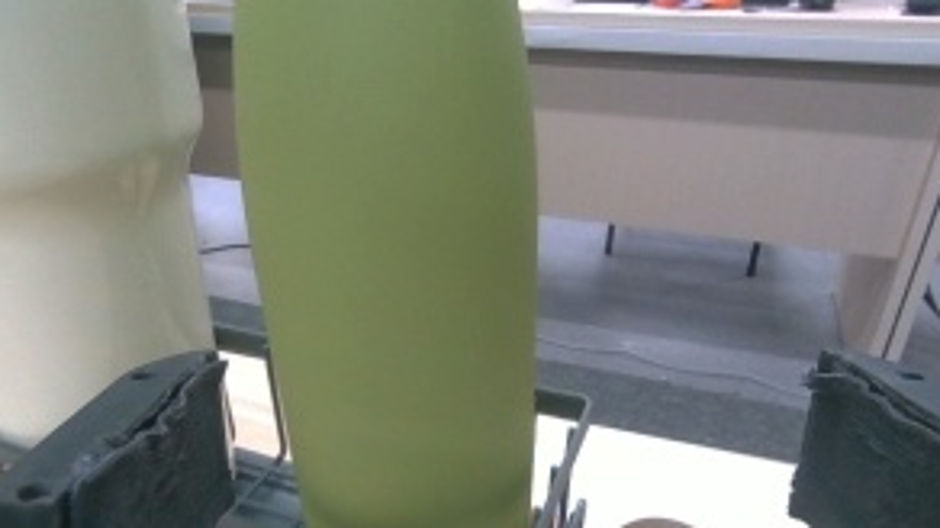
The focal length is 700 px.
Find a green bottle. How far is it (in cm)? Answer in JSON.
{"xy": [387, 272], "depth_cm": 14.4}
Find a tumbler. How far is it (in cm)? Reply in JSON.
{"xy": [20, 156], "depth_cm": 16.7}
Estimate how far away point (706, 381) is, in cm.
158.2
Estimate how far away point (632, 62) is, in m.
1.290
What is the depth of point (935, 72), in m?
1.153
